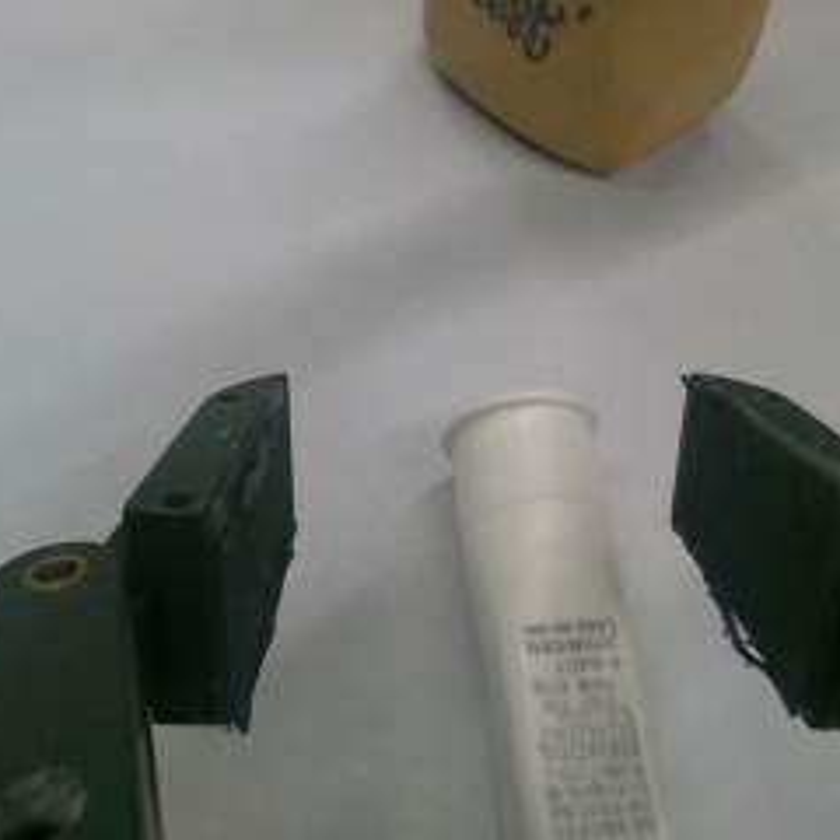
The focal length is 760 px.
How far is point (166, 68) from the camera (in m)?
0.201
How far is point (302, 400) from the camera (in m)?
0.149
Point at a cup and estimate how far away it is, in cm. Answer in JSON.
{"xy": [596, 68], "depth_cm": 16.5}
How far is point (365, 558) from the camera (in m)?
0.132
